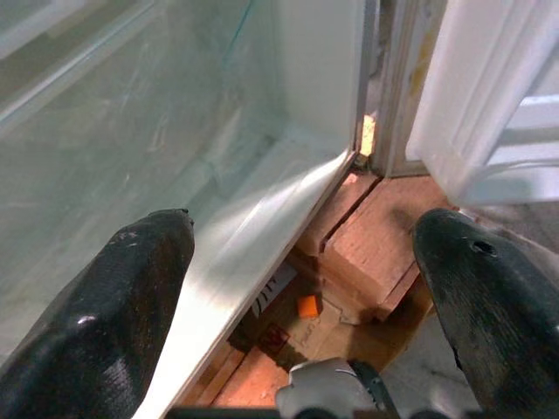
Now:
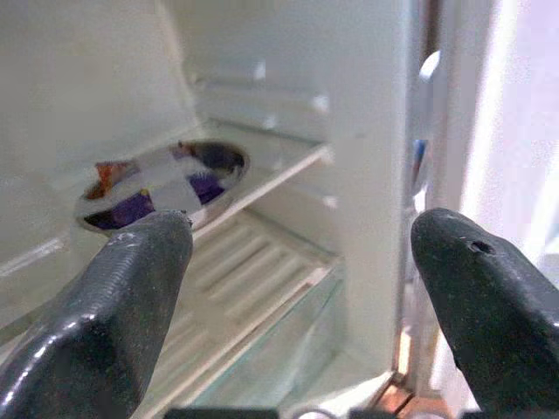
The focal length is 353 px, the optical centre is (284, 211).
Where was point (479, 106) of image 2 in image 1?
out of view
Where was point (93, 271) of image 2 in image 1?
on the gripper
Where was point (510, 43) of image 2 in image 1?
out of view
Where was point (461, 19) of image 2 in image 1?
out of view
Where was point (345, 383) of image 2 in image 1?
[290, 174]
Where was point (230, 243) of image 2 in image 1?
out of view
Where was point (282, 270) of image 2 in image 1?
out of view
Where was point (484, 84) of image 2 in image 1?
out of view
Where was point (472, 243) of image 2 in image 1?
on the gripper
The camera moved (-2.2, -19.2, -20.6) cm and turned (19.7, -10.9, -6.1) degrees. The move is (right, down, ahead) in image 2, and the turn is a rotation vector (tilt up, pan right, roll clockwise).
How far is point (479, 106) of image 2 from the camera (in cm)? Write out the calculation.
Match in image 1: out of view, so can't triangulate
Depth by eye: about 25.5 cm
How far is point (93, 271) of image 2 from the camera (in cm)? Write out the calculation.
Match in image 1: it moves with the camera, so can't triangulate
Depth by eye: about 6.6 cm
